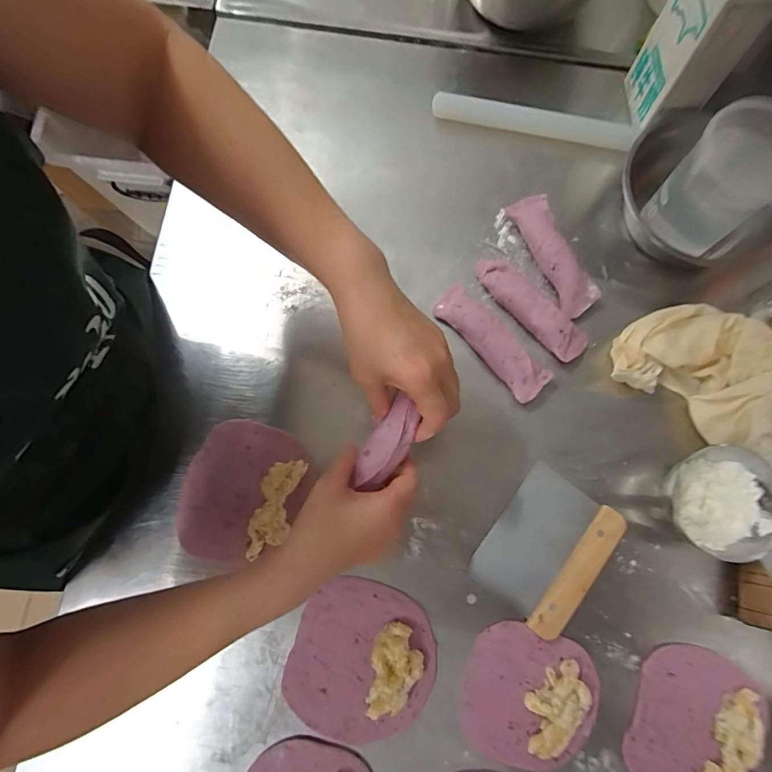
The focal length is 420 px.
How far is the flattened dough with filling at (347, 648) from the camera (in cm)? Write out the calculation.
Edge pixels: (358, 577), (358, 745)
Physical size ≈ 16.7 cm
Size in the image = 745 - 577 = 168 px
Depth = focal length · physical size / size in the image = 420 · 16.7 / 168 = 41.8 cm
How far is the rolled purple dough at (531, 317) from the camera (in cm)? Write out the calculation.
Edge pixels: (481, 260), (581, 354)
Physical size ≈ 15.9 cm
Size in the image = √((581 - 481)² + (354 - 260)²) = 137 px
Depth = focal length · physical size / size in the image = 420 · 15.9 / 137 = 48.7 cm
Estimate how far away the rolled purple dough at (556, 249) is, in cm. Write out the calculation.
Edge pixels: (521, 199), (588, 309)
Physical size ≈ 15.4 cm
Size in the image = √((588 - 521)² + (309 - 199)²) = 129 px
Depth = focal length · physical size / size in the image = 420 · 15.4 / 129 = 50.1 cm
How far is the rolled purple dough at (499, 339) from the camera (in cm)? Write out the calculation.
Edge pixels: (444, 295), (540, 392)
Physical size ≈ 15.7 cm
Size in the image = √((540 - 444)² + (392 - 295)²) = 136 px
Depth = focal length · physical size / size in the image = 420 · 15.7 / 136 = 48.5 cm
